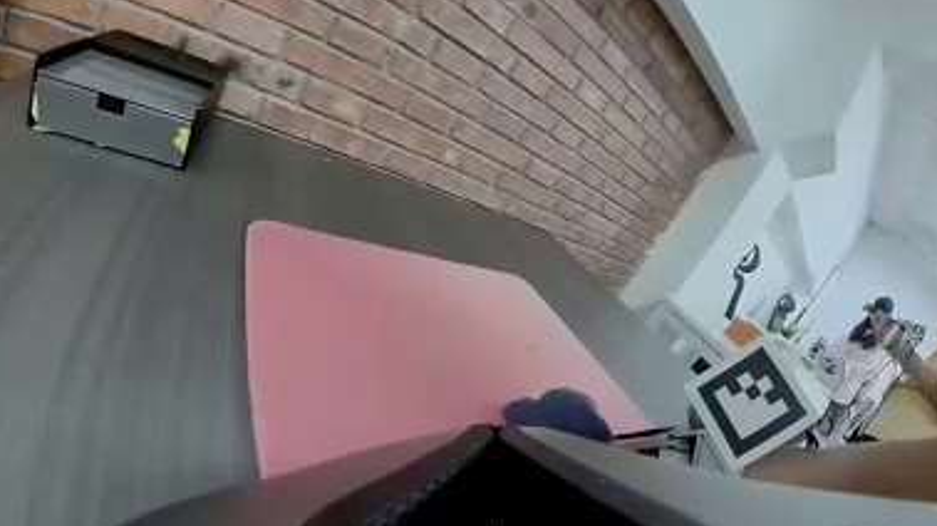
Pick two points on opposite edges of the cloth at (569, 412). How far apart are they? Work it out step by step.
Real span: about 8.4 cm
Endpoints: (511, 402), (604, 418)
Span in pixels = sqrt((604 - 511)^2 + (418 - 402)^2) = 94 px
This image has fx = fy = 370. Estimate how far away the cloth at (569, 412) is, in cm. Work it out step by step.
Depth = focal length * real span / span in pixels = 370 * 8.4 / 94 = 33.1 cm
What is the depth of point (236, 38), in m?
0.489
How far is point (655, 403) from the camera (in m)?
0.514
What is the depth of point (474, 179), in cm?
88.0
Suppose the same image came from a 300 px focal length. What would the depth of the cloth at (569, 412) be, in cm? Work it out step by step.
Depth = focal length * real span / span in pixels = 300 * 8.4 / 94 = 26.8 cm
